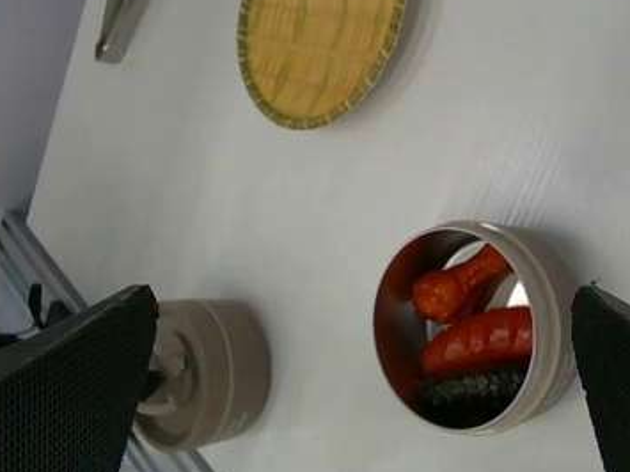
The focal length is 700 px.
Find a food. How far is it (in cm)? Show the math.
Position in the image: (444, 295)
Opposite edges: (452, 267), (473, 308)
Apparent size = √((473 − 452)² + (308 − 267)²) = 46 px
Real size ≈ 2.6 cm
Distance from the camera = focal length × real size / apparent size = 700 × 2.6 / 46 = 39.6 cm
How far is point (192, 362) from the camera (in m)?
0.520
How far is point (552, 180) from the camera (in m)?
0.397
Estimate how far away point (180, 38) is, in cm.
66.9
